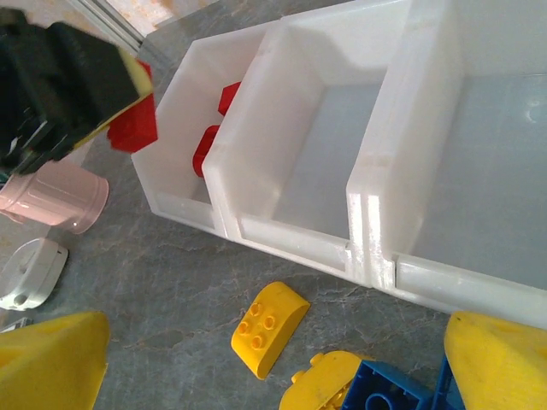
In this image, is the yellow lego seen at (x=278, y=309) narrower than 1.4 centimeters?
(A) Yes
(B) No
(B) No
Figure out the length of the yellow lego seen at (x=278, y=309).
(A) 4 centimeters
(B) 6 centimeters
(B) 6 centimeters
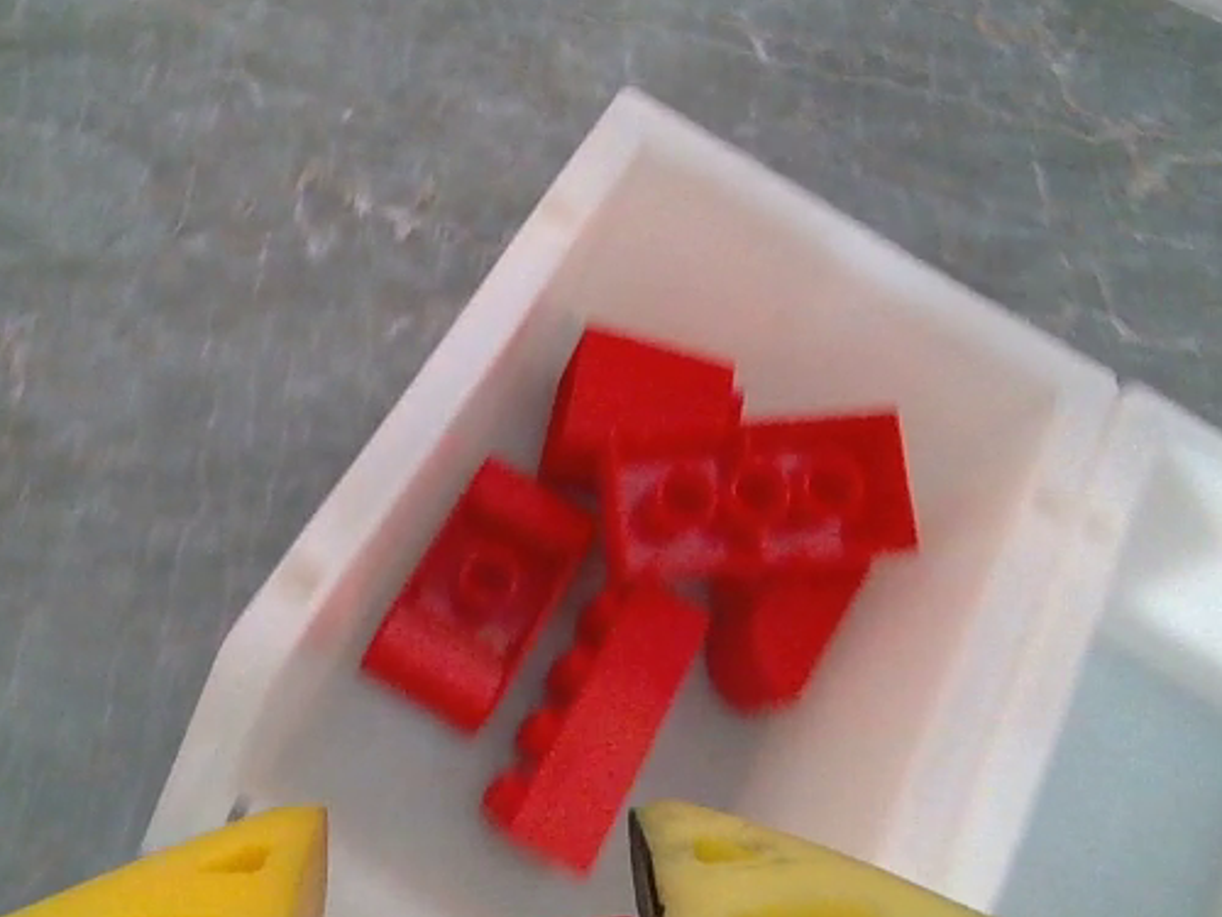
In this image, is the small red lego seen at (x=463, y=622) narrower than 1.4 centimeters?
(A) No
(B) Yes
(A) No
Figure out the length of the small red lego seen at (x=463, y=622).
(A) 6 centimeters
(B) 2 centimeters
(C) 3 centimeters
(A) 6 centimeters
